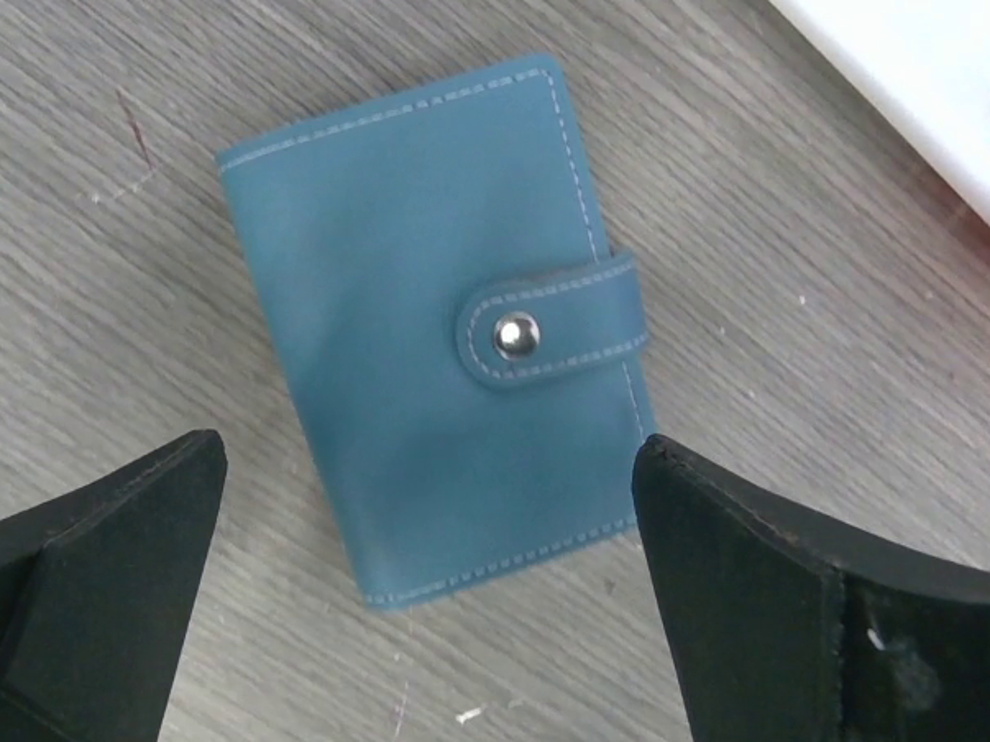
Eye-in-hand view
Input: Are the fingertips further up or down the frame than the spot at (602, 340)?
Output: down
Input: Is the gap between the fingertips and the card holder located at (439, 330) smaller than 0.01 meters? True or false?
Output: false
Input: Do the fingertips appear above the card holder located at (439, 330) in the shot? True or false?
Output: false
